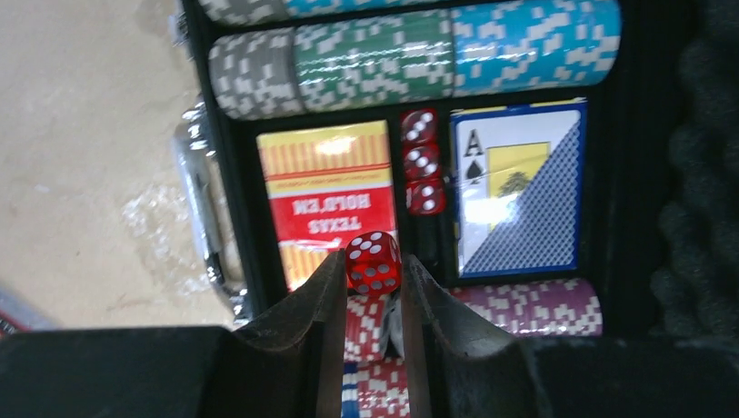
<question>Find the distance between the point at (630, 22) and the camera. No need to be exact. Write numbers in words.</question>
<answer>Sixteen centimetres</answer>
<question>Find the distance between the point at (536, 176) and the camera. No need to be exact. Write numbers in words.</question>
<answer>Twenty centimetres</answer>
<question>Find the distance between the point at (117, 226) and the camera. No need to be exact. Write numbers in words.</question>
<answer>Twenty-five centimetres</answer>
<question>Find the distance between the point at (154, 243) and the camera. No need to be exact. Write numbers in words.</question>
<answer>Twenty-five centimetres</answer>
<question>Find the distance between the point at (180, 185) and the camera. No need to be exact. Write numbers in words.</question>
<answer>Twenty-four centimetres</answer>
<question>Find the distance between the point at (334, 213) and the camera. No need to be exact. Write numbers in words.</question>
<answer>Twenty-one centimetres</answer>
